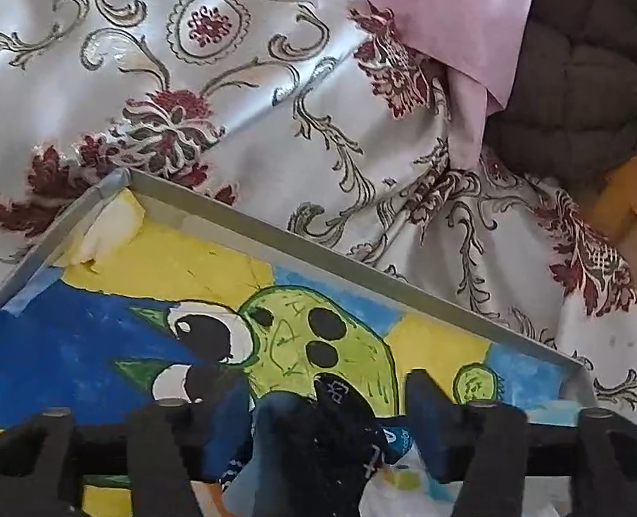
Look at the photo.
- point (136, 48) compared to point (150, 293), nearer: point (150, 293)
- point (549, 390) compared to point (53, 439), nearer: point (53, 439)
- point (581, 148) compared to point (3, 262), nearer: point (3, 262)
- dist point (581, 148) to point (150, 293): 486 mm
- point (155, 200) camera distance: 320 mm
